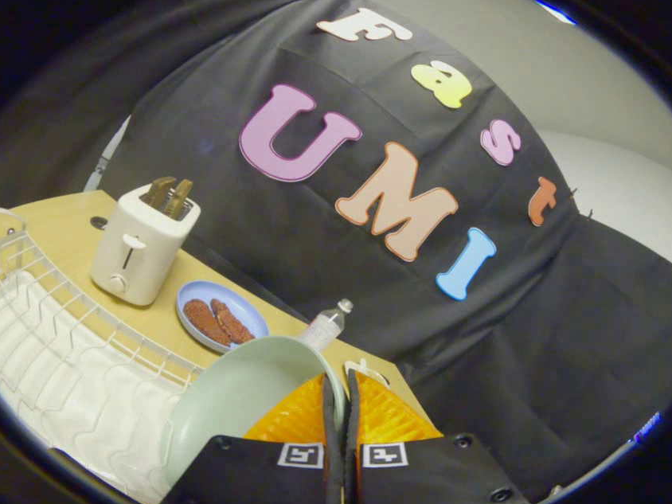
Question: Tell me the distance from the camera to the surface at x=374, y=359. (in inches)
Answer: 31.2

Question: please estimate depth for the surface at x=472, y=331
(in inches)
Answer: 38.3

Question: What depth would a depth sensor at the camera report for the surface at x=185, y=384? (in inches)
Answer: 11.5

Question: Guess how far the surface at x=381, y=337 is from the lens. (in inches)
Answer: 35.1

